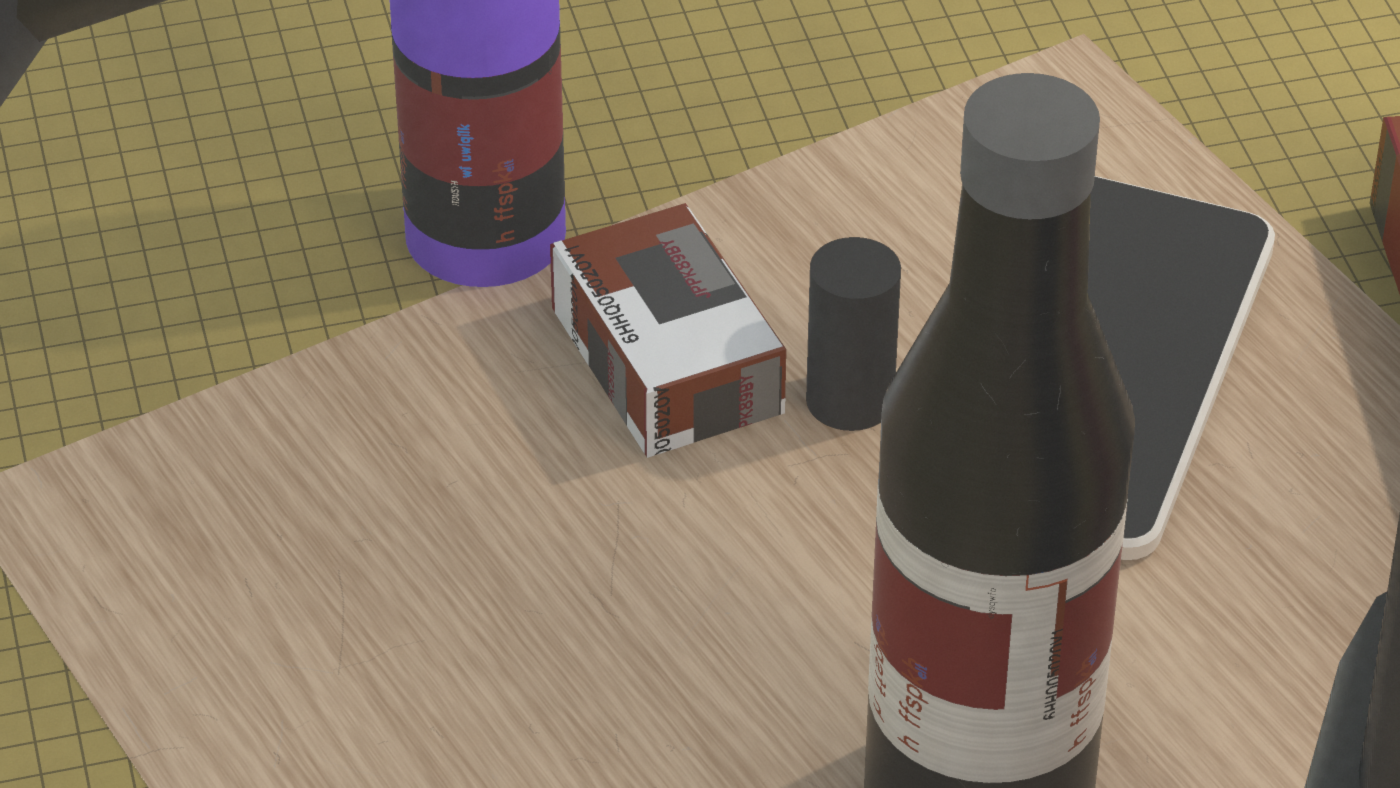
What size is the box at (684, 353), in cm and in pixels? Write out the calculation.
Actual size ≈ 7.3 cm
Opposite edges: (604, 227), (733, 429)
Apparent size = √((733 - 604)² + (429 - 227)²) = 240 px
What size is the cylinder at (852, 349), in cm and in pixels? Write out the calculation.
Actual size ≈ 5.7 cm
Opposite edges: (850, 430), (856, 237)
Apparent size = √((856 - 850)² + (430 - 237)²) = 193 px
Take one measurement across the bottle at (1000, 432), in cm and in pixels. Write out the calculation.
Actual size ≈ 5.9 cm
Opposite edges: (881, 426), (1133, 440)
Apparent size = √((1133 - 881)² + (440 - 426)²) = 252 px
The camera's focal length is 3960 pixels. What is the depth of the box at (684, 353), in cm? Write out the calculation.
Depth = focal length · actual size / apparent size = 3960 · 7.3 / 240 = 120.5 cm
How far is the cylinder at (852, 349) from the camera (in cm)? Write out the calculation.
Depth = focal length · actual size / apparent size = 3960 · 5.7 / 193 = 117.0 cm
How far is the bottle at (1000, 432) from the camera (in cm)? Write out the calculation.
Depth = focal length · actual size / apparent size = 3960 · 5.9 / 252 = 92.7 cm
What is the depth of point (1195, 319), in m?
1.15
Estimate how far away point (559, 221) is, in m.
1.18
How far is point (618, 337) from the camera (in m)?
1.12
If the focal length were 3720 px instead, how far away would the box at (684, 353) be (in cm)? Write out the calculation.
Depth = focal length · actual size / apparent size = 3720 · 7.3 / 240 = 113.2 cm
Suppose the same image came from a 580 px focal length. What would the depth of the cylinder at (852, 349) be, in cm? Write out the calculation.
Depth = focal length · actual size / apparent size = 580 · 5.7 / 193 = 17.1 cm
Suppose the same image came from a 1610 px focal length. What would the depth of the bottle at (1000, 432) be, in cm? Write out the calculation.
Depth = focal length · actual size / apparent size = 1610 · 5.9 / 252 = 37.7 cm
